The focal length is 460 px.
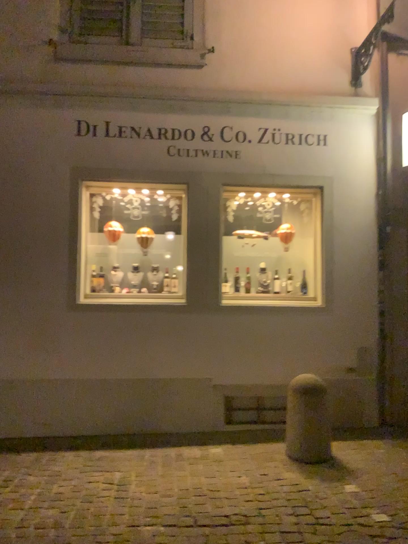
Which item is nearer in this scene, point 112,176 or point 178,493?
point 178,493

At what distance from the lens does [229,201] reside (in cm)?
470

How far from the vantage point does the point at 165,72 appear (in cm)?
465

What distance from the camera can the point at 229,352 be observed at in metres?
4.62

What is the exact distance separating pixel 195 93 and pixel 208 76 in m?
0.21

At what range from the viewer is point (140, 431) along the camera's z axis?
4.47 m

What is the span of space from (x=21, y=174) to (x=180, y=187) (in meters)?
1.59

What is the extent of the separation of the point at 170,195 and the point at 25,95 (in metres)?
1.74

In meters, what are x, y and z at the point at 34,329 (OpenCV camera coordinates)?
(-1.67, 0.62, 4.50)

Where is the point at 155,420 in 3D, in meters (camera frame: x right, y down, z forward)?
(-0.48, 1.54, 4.53)

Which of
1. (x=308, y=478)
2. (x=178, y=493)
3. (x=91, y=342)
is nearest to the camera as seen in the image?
(x=178, y=493)

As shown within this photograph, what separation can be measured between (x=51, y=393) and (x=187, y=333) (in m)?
1.44

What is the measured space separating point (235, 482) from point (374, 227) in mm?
2847

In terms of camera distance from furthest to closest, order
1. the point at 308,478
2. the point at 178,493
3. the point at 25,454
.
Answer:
the point at 25,454, the point at 308,478, the point at 178,493

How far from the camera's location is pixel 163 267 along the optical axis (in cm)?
487

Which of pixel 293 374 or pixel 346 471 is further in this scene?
pixel 293 374

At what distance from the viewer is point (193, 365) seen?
4.58m

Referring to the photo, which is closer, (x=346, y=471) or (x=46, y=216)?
(x=346, y=471)

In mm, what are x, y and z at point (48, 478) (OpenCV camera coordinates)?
(-1186, 1630, 3510)

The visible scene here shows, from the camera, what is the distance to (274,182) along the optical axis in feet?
15.6

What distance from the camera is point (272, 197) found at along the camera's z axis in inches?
188

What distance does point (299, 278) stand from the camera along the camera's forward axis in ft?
15.9

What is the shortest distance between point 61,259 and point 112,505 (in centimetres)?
238
